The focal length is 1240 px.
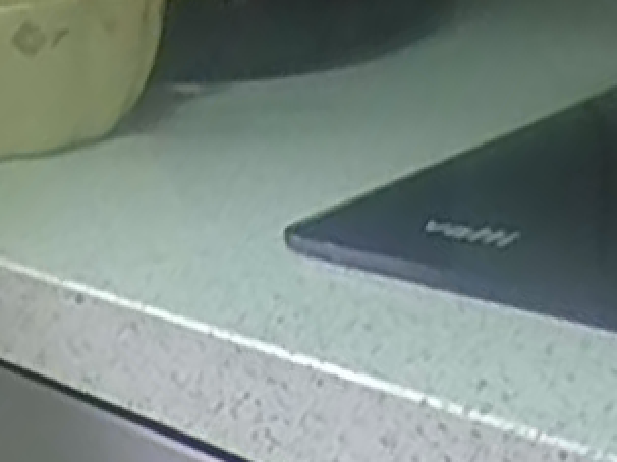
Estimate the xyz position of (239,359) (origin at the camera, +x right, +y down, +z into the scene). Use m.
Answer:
(-0.024, 0.044, 0.422)

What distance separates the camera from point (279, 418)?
0.417m

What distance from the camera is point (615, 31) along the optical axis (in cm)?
79.0

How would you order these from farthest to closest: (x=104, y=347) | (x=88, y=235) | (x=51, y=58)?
(x=51, y=58)
(x=88, y=235)
(x=104, y=347)

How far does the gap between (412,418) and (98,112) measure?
1.168 feet

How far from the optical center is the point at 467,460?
14.33 inches

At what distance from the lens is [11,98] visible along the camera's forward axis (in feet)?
2.105

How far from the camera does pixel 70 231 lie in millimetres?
538

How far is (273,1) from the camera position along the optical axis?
2.661 ft

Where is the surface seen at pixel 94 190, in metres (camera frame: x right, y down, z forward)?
(-0.104, -0.020, 0.603)

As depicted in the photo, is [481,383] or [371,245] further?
[371,245]

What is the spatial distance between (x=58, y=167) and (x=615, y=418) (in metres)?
0.376

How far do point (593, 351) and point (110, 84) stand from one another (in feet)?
1.190

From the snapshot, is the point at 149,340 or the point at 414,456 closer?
the point at 414,456

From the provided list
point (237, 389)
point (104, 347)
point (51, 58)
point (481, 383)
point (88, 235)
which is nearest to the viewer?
point (481, 383)

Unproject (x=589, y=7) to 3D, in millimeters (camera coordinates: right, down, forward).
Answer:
(208, -166, 936)

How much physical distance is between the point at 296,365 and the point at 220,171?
215 mm

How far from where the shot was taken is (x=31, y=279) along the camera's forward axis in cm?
50.0

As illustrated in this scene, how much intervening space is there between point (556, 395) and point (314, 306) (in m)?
0.106

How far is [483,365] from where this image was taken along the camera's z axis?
0.386 metres

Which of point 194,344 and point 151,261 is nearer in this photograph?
point 194,344

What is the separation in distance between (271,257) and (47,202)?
0.146 m

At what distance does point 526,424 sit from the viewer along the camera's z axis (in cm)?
34.8
